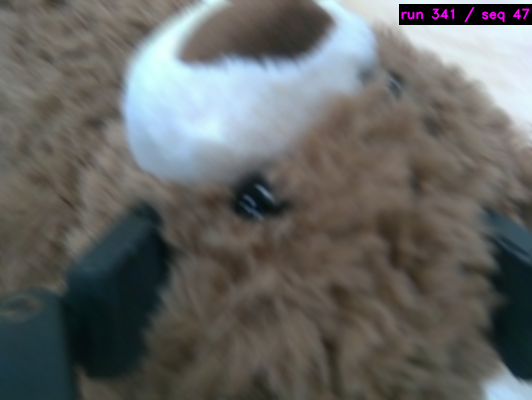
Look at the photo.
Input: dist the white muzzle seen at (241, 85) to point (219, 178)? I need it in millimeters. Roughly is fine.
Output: About 21 millimetres.
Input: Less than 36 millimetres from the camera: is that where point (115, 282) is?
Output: No.
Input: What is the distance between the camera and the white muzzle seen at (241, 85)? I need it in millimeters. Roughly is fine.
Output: About 78 millimetres.
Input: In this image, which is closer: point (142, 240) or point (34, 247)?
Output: Point (142, 240).
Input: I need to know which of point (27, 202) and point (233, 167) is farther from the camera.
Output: Point (27, 202).
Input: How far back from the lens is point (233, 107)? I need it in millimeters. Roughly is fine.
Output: About 78 millimetres.
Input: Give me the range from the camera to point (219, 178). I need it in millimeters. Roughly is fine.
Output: About 77 millimetres.
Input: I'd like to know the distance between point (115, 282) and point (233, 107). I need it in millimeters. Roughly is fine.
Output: About 42 millimetres.
